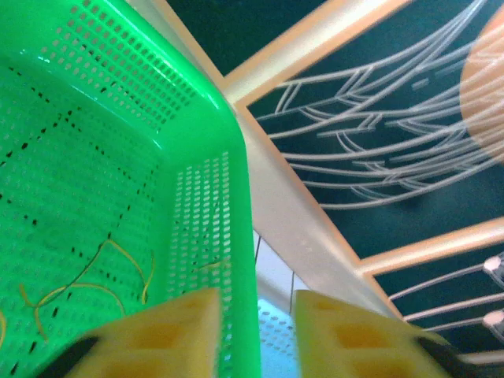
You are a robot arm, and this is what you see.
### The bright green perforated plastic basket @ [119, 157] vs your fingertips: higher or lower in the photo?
higher

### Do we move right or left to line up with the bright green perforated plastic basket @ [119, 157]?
left

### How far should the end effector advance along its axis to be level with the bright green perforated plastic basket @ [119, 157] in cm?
23

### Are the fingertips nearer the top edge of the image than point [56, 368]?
yes

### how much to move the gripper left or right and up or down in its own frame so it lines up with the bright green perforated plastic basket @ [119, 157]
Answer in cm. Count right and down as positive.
(-14, 4)

